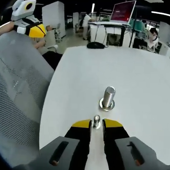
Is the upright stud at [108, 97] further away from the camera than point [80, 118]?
No
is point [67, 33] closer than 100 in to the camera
No
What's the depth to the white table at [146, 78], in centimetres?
About 23.5 cm from the camera.
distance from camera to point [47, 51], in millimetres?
Looks like 806 mm.
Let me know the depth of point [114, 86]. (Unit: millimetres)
223 mm or so.
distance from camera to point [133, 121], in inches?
Approximately 5.7 in.
